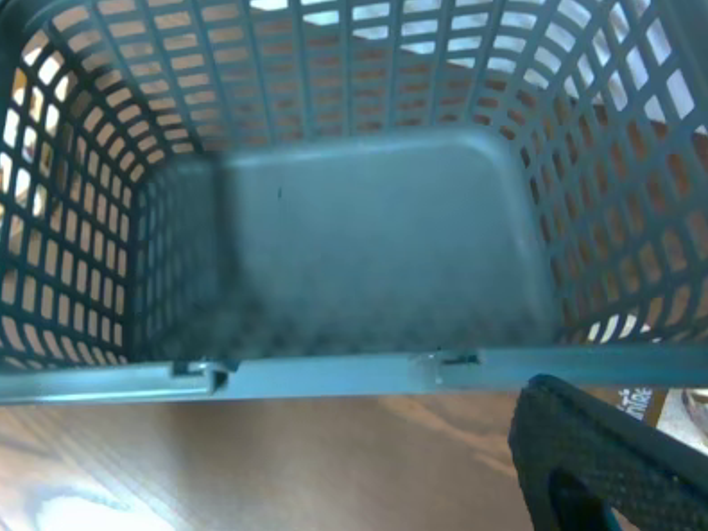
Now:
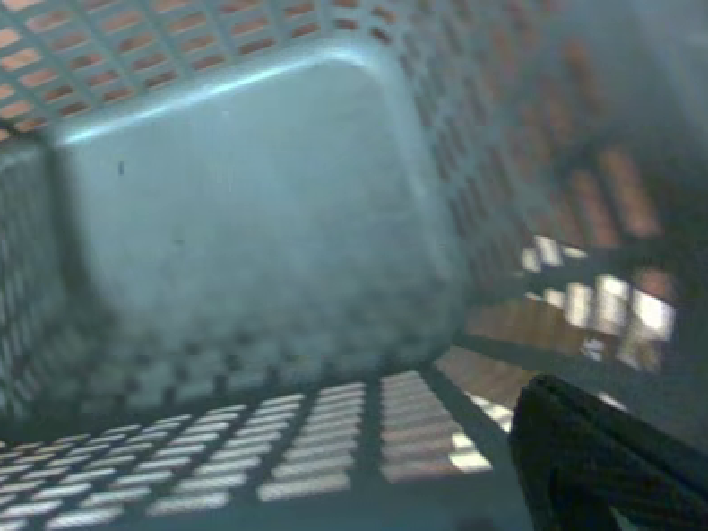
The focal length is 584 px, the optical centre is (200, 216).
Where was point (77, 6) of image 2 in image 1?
[305, 63]
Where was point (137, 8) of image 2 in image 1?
[343, 73]
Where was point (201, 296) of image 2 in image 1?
[336, 300]
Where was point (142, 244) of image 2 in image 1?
[290, 253]
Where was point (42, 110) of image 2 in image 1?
[230, 135]
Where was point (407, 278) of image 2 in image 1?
[506, 313]
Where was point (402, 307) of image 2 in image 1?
[500, 334]
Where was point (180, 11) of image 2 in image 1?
[370, 82]
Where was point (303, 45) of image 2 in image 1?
[442, 129]
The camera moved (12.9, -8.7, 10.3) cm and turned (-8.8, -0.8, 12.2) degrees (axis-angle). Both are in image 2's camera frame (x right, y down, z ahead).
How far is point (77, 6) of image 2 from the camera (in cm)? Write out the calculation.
In image 1: (305, 63)
Lens distortion: small
With the camera's turn undone = (305, 63) rotated by (8.8, 0.8, -12.2) degrees = (273, -59)
Disparity in x = 273 − 77 = 196 px
Pixels from centre = 273 − 200 = 73 px
Depth = (focal length × move right − pixels from centre × move ahead) ÷ disparity = (584 × 12.9 − 73 × 10.3) ÷ 196 = (7533.6 − 751.9) ÷ 196 = 6781.7 ÷ 196 = 34.6 cm
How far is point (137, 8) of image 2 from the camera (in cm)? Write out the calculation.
In image 1: (343, 73)
Lens distortion: small
With the camera's turn undone = (343, 73) rotated by (8.8, 0.8, -12.2) degrees = (314, -57)
Disparity in x = 314 − 137 = 177 px
Pixels from centre = 314 − 200 = 114 px
Depth = (focal length × move right − pixels from centre × move ahead) ÷ disparity = (584 × 12.9 − 114 × 10.3) ÷ 177 = (7533.6 − 1174.2) ÷ 177 = 6359.4 ÷ 177 = 35.9 cm
